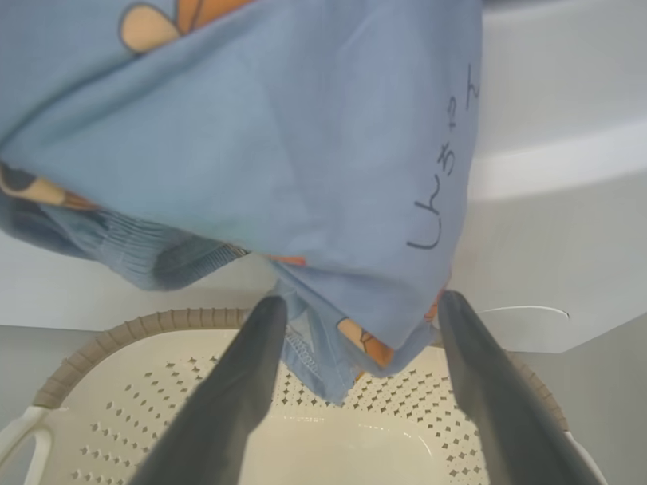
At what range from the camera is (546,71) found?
15.6 centimetres

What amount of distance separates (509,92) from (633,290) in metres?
0.239

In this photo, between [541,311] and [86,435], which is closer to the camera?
[86,435]

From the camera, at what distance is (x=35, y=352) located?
362mm

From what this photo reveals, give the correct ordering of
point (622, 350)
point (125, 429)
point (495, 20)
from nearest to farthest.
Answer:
1. point (495, 20)
2. point (125, 429)
3. point (622, 350)

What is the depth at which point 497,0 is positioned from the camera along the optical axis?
13.6 cm

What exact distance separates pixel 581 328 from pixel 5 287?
1.600ft

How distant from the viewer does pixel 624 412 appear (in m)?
0.388

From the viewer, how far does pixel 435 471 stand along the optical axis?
334mm

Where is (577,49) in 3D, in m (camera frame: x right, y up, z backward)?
(0.103, 0.079, -0.148)

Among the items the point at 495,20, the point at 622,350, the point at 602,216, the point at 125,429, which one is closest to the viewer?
the point at 495,20

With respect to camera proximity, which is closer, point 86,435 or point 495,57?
point 495,57

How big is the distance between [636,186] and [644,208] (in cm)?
2.7

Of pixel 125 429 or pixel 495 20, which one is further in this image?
pixel 125 429

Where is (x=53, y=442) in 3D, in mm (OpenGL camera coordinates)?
(-147, -109, -222)

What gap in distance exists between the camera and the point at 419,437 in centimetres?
35.2

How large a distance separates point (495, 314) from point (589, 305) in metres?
0.083

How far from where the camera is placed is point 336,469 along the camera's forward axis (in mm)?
343

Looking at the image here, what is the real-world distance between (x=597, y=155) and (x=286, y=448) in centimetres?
33.3

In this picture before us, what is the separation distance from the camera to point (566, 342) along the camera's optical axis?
39.6 cm

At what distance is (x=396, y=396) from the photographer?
0.341 metres

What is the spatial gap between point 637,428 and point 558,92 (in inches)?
16.77

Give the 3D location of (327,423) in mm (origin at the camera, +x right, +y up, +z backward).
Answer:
(4, -171, -364)
